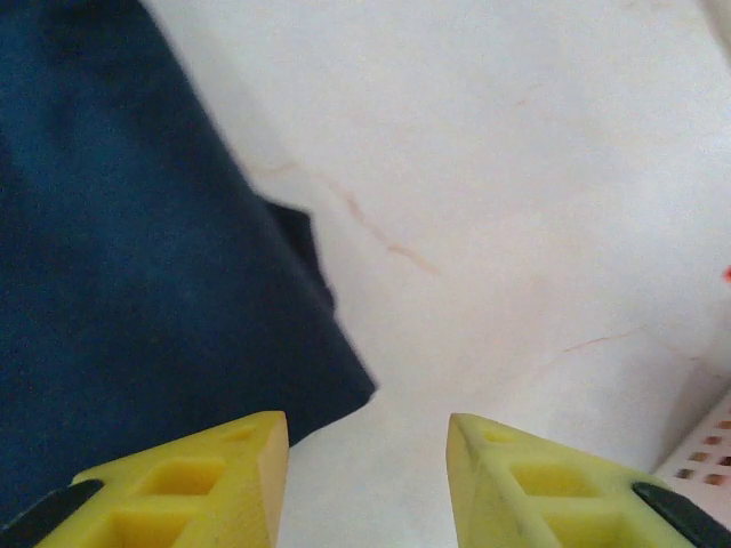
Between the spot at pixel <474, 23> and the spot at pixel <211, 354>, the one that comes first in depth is the spot at pixel <211, 354>.
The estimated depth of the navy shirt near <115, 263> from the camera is 132 mm.
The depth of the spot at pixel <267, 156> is 162 mm.
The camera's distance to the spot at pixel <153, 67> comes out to 141 mm.
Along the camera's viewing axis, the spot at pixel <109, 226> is 132 mm out.
